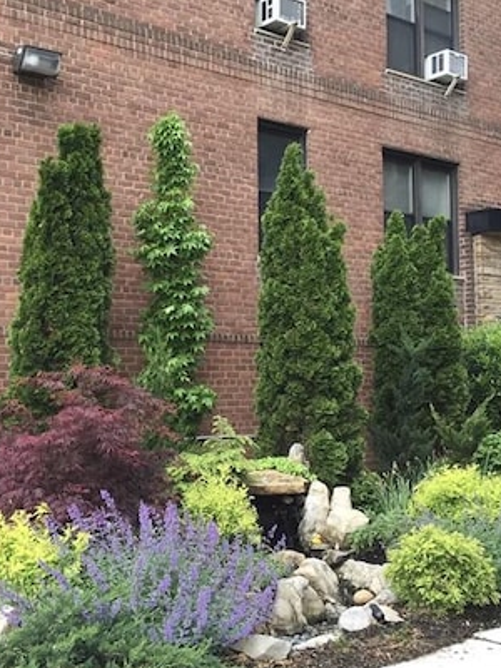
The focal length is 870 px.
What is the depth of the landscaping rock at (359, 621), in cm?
525.4
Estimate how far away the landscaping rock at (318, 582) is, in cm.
580.1
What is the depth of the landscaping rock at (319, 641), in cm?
493.8
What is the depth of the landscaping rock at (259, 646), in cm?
460.5
